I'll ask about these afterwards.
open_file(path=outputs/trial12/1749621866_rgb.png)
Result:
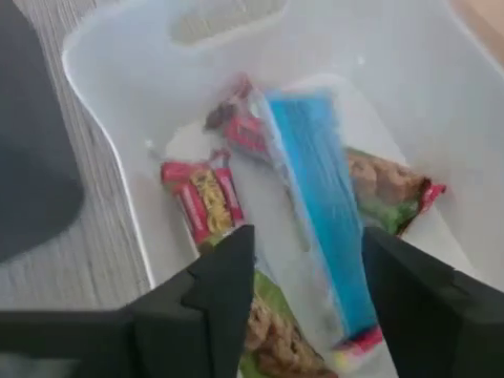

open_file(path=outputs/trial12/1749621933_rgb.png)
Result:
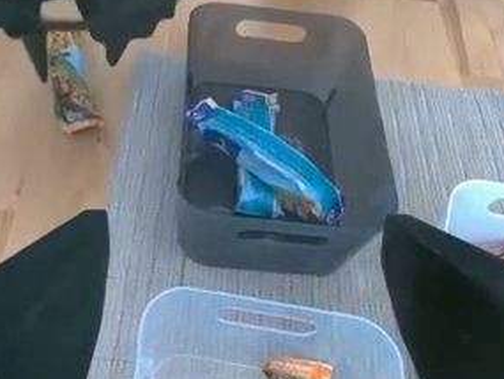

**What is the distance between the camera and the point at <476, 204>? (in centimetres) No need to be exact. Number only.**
40

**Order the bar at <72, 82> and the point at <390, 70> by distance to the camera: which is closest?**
bar at <72, 82>

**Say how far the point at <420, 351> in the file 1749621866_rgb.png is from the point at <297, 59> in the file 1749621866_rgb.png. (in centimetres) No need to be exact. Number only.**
17

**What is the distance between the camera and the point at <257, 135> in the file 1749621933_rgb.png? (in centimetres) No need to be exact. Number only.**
42

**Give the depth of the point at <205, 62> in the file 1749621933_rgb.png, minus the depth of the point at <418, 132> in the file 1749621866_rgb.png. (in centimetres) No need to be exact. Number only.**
33

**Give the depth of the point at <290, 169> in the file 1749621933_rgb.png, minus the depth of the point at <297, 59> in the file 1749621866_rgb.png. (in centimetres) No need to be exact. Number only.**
22

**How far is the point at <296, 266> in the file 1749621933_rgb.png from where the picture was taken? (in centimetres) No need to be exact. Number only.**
41

